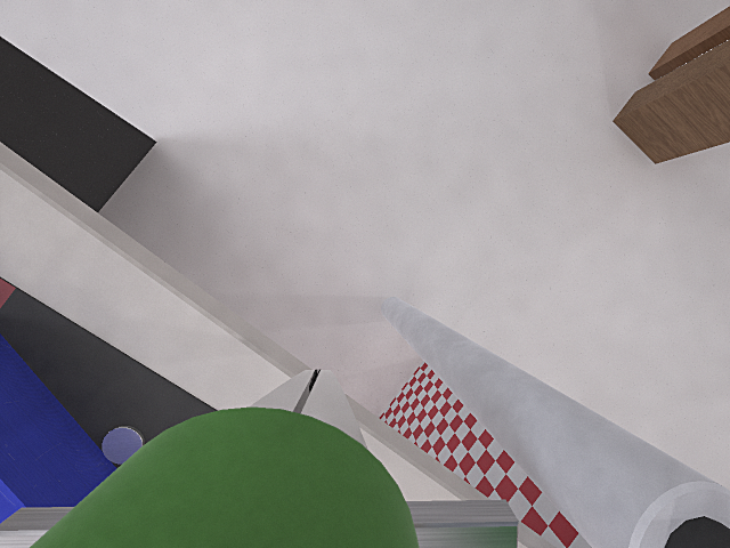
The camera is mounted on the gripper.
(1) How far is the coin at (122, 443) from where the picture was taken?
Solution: 157mm.
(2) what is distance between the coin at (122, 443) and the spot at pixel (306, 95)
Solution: 1116mm.
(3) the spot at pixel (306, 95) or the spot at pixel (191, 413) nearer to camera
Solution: The spot at pixel (191, 413).
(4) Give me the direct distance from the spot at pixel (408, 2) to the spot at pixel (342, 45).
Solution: 286mm.
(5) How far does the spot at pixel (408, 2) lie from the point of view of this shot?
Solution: 1036mm.
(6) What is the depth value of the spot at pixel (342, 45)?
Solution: 1018mm.
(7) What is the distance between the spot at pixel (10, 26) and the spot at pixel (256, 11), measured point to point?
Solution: 747mm.
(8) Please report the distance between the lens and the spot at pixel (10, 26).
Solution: 906mm.
